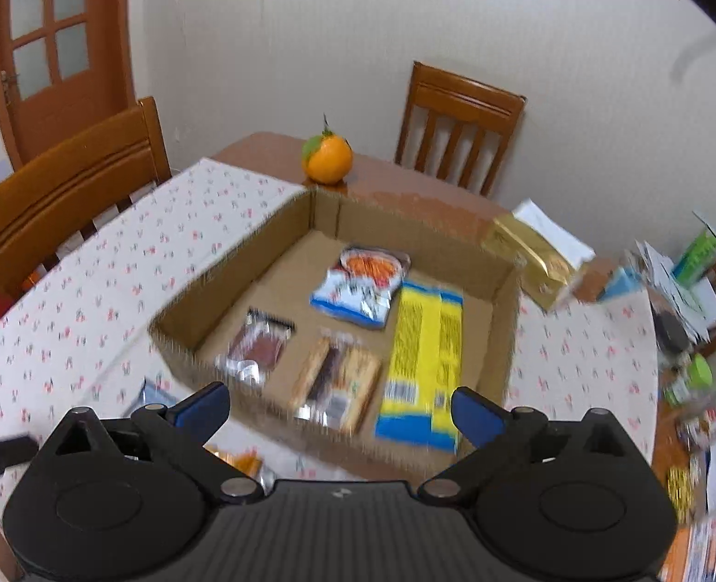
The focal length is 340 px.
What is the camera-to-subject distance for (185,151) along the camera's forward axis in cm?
163.8

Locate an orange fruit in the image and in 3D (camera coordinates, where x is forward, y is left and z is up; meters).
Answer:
[327,157], at (0.483, 0.044, 0.198)

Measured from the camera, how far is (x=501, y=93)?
0.892 metres

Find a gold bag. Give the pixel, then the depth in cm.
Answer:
(533, 258), 38.6 cm

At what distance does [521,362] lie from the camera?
339 millimetres

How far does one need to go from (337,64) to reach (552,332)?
1167 mm

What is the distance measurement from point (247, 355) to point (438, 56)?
1.119 meters

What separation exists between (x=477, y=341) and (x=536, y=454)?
27.2 centimetres

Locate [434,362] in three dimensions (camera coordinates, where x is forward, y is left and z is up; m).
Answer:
(0.285, -0.065, -0.061)

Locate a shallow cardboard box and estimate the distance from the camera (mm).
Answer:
(205, 314), 278 mm

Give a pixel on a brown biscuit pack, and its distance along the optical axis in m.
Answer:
(339, 384), 0.259 m

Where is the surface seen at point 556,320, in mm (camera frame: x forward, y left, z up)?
(393, -258, -35)

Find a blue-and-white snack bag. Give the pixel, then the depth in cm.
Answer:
(363, 281), 35.3 cm

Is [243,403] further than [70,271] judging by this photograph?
No

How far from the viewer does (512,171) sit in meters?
1.090

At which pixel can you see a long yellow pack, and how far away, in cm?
(423, 360), 28.5 cm

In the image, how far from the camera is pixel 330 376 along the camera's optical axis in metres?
0.261

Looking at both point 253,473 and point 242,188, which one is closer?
point 253,473

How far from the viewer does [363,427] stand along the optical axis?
0.808 ft

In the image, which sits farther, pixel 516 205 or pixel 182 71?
pixel 182 71

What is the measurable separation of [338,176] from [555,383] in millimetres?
414

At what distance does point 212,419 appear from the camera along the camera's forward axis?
10.7 centimetres

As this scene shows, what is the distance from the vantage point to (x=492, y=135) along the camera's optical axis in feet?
3.294
